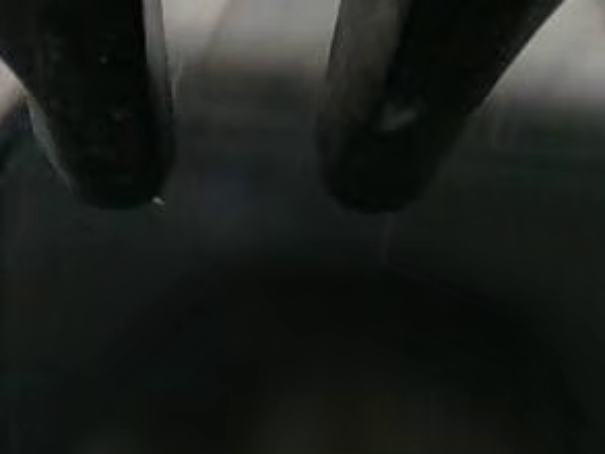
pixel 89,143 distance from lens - 8 centimetres.
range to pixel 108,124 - 8 centimetres.
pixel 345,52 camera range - 8 centimetres.
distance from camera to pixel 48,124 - 8 centimetres.
